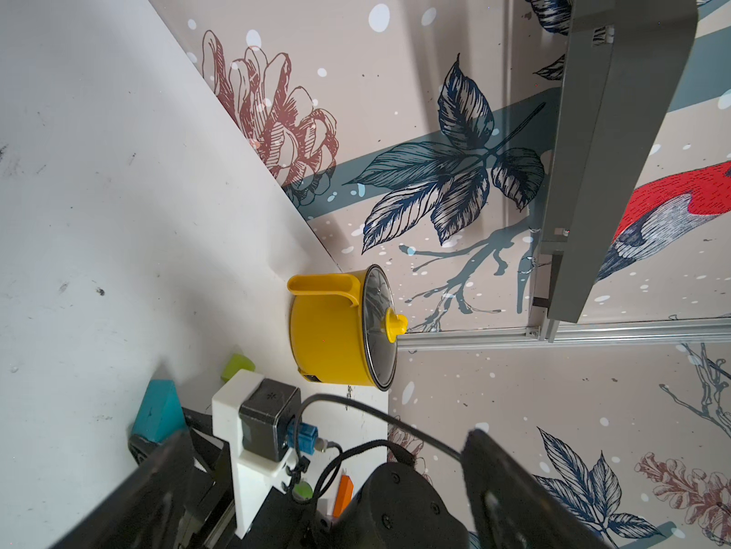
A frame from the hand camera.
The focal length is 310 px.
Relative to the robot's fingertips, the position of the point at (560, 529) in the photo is lower.
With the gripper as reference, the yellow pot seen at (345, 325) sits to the right.
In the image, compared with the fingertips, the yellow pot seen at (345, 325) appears higher.
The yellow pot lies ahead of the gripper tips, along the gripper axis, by 0.27 m.
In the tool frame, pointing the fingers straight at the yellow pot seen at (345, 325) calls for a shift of 0.02 m to the right and 0.16 m down.
